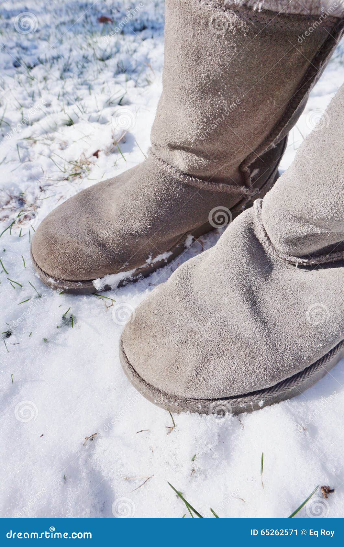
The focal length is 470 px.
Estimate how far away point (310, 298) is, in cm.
29.7
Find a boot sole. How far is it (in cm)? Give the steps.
Pixel: (141, 269)
Edges: (54, 289), (277, 177)
Apparent size = sqrt((277 - 54)^2 + (289 - 177)^2) = 250 px
Physical size: about 21.2 cm
Depth = focal length * physical size / apparent size = 470 * 21.2 / 250 = 39.9 cm
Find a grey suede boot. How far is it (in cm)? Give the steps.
Pixel: (254, 296)
Edges: (175, 411), (342, 88)
Apparent size = sqrt((342 - 175)^2 + (411 - 88)^2) = 364 px
Physical size: about 23.2 cm
Depth = focal length * physical size / apparent size = 470 * 23.2 / 364 = 30.0 cm
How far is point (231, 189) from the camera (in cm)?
37.4
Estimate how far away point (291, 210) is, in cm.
27.4
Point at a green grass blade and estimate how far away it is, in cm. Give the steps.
Pixel: (185, 501)
Edges: (167, 481), (201, 518)
Apparent size = sqrt((201 - 167)^2 + (518 - 481)^2) = 50 px
Physical size: about 3.1 cm
Depth = focal length * physical size / apparent size = 470 * 3.1 / 50 = 29.1 cm
